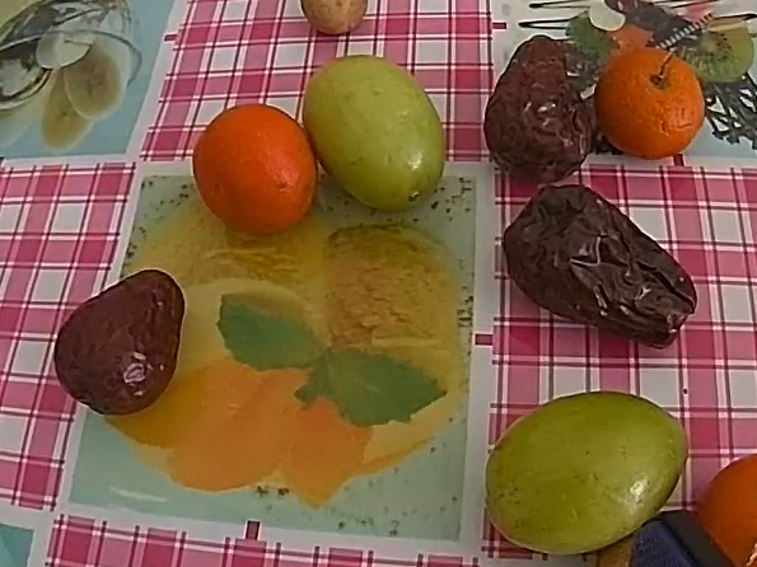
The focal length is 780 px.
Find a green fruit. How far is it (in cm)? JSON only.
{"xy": [585, 467], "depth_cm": 16.5}
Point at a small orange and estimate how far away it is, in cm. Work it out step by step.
Pixel: (253, 158)
Opposite edges: (255, 104), (255, 233)
Size in pixels = 233 - 104 = 129 px
True size ~ 3.8 cm
Distance = focal length * true size / size in pixels = 780 * 3.8 / 129 = 23.0 cm
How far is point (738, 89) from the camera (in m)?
0.240
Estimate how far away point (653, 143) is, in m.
0.217
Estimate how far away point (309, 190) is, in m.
0.231
